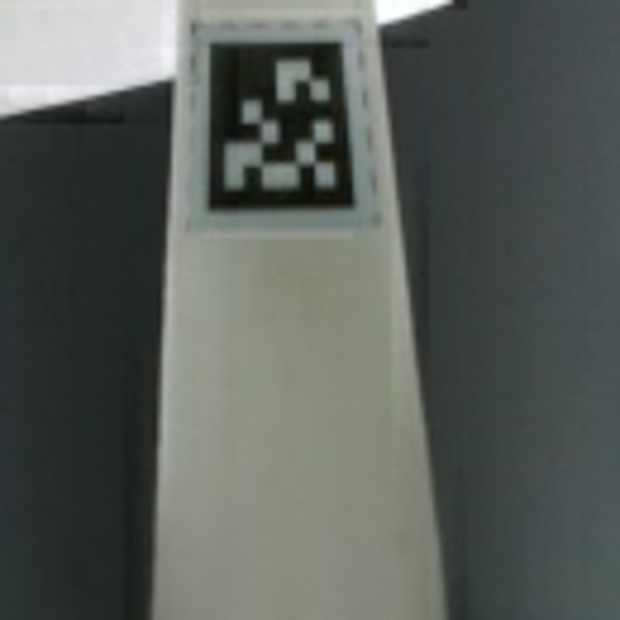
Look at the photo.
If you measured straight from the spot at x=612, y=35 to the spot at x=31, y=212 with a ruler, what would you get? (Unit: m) 0.202 meters.
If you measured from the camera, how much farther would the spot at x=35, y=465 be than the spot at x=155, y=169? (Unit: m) 0.042 meters.
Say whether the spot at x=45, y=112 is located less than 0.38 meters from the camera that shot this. Yes.
